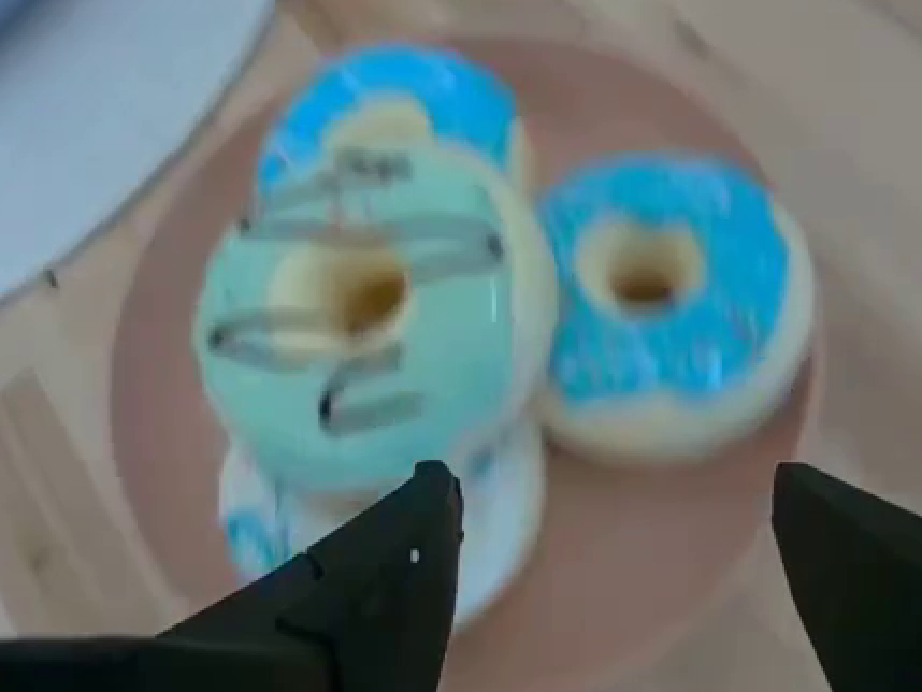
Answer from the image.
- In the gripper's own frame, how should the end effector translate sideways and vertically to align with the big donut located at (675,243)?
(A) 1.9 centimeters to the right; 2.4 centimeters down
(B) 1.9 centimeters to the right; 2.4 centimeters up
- (B) 1.9 centimeters to the right; 2.4 centimeters up
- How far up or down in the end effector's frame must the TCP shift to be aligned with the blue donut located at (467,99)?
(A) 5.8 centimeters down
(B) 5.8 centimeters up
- (B) 5.8 centimeters up
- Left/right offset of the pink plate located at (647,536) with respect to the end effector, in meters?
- 0.014 meters to the right
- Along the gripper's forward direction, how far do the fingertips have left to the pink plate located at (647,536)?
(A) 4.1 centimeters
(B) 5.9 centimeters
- (B) 5.9 centimeters
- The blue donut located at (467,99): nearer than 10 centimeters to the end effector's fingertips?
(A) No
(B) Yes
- (A) No
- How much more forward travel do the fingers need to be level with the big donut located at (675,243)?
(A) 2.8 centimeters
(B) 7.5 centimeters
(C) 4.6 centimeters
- (B) 7.5 centimeters
